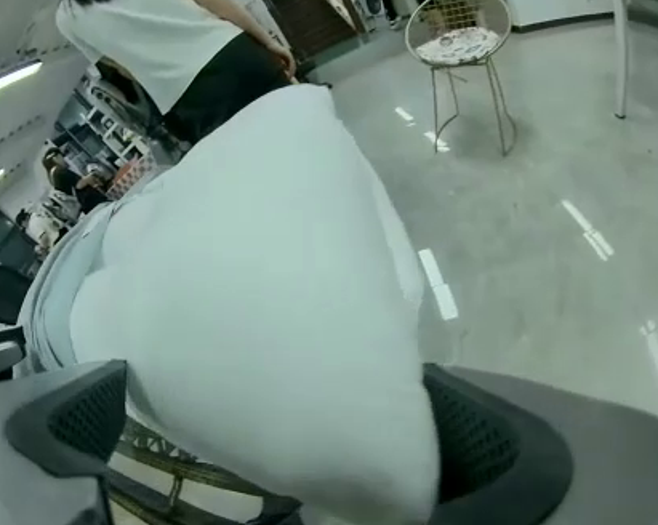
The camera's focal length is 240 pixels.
1. I want to know how far the spot at pixel <103, 90> is from the camera. [metres] Answer in JSON.
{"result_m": 0.630}
2. What's the depth to the spot at pixel <125, 106>, in metres? Answer in JSON.
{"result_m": 0.727}
3. Need depth of the spot at pixel <276, 26> from the camera. [metres] Answer in JSON.
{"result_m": 3.472}
4. Could you estimate how far the spot at pixel <434, 266> is from the camera, in metres? Answer in JSON.
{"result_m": 0.924}
5. Compute the depth of the spot at pixel <345, 122> in camera coordinates. [metres] Answer in JSON.
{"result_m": 2.026}
6. What's the range from the camera to the spot at pixel <425, 253>, in metres? Answer in JSON.
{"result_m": 0.974}
7. How far is the spot at pixel <276, 26> located from the spot at pixel <434, 266>, in metres? Answer in JSON.
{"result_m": 5.416}
